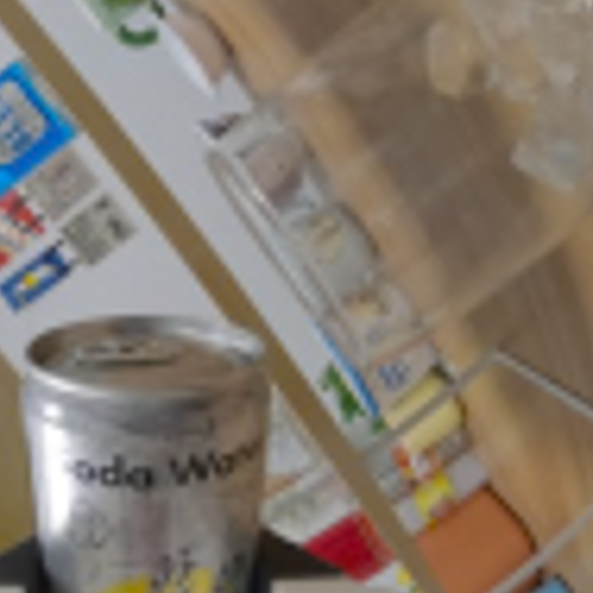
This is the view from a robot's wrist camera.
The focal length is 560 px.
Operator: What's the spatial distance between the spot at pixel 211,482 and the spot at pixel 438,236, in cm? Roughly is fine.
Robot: Around 6 centimeters.
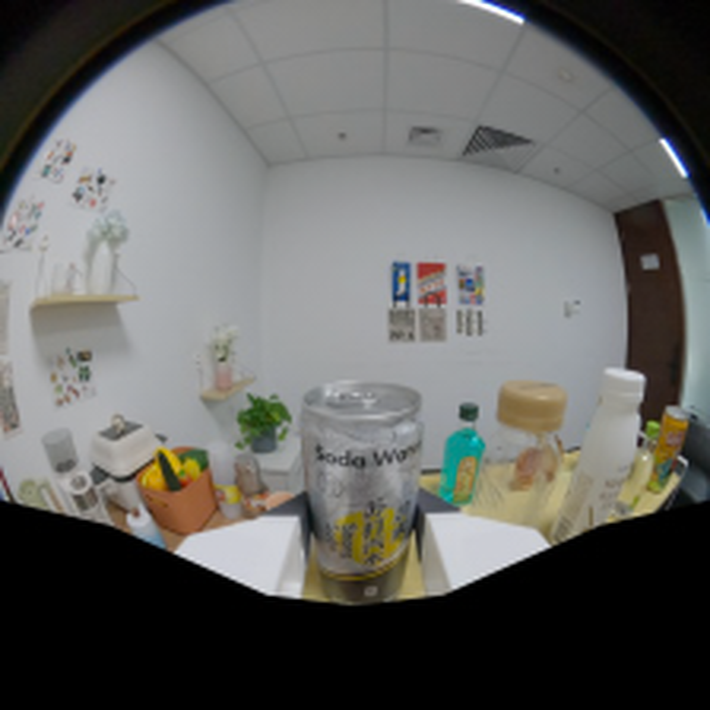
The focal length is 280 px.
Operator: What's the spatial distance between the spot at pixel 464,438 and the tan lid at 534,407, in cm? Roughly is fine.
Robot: Around 13 centimeters.
